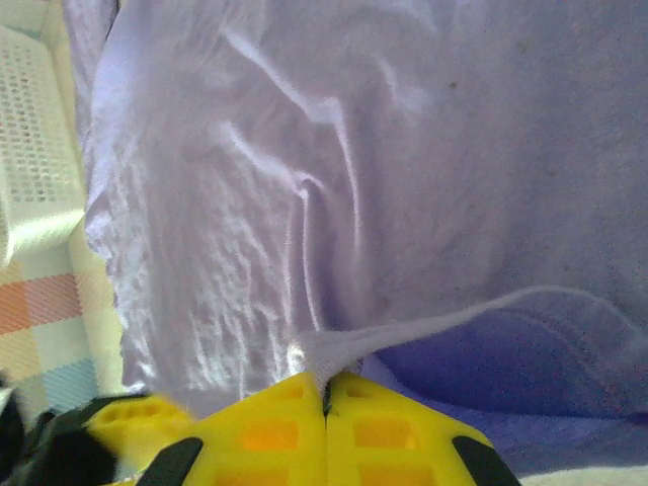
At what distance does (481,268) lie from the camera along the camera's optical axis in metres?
0.176

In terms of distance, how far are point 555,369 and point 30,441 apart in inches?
11.36

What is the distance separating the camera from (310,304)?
25.4cm

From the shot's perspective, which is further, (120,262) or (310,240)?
(120,262)

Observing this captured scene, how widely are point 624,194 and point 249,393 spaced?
29.3cm

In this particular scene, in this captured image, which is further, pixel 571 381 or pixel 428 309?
pixel 428 309

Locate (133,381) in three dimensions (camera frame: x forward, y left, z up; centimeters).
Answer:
(56.4, 26.6, -19.5)

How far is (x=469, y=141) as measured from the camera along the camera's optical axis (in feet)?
0.561

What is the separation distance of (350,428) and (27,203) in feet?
1.973

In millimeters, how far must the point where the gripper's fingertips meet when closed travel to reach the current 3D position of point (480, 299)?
111

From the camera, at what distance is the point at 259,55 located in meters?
0.261

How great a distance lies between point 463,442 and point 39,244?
70.9 centimetres

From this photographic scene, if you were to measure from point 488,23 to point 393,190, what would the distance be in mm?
82

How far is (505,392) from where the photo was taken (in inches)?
6.86

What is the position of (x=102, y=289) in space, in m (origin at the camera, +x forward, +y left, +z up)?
(0.612, 0.335, -0.069)

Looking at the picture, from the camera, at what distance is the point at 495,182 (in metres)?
0.166

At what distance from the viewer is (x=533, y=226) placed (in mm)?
158

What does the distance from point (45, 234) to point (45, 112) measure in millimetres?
177

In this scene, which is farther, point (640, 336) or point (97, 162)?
point (97, 162)

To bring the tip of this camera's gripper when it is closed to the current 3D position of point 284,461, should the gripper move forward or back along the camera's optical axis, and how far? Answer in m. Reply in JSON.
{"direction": "back", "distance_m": 0.033}

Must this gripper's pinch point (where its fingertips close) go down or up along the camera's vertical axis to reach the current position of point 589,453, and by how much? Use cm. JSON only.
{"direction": "down", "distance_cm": 4.4}

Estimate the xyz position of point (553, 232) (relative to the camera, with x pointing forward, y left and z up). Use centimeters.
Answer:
(15.3, -9.1, 0.5)

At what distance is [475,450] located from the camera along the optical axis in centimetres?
5.9

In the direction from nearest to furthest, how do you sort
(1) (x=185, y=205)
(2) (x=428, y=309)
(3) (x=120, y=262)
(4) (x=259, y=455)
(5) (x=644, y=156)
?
(4) (x=259, y=455), (5) (x=644, y=156), (2) (x=428, y=309), (1) (x=185, y=205), (3) (x=120, y=262)

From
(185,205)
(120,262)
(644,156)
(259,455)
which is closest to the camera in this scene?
(259,455)

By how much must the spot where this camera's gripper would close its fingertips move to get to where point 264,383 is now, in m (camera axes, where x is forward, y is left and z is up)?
(0.222, 0.045, -0.075)

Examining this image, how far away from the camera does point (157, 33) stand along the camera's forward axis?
1.169 ft
